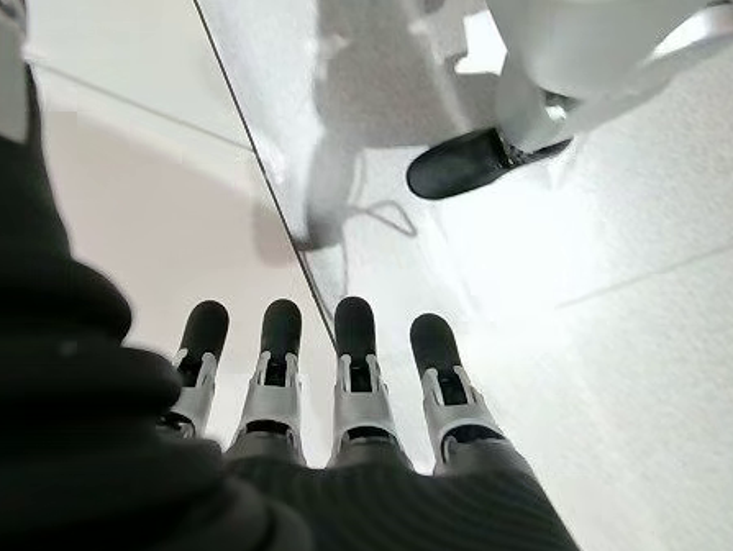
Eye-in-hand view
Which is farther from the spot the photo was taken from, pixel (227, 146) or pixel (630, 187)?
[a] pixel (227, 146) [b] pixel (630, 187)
[b]
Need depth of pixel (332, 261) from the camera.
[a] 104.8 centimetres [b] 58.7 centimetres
[b]
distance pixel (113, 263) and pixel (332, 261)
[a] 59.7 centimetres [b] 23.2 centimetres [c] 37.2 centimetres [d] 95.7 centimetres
[c]
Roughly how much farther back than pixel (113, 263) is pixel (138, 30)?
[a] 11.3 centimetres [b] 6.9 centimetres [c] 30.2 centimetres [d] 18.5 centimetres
[a]
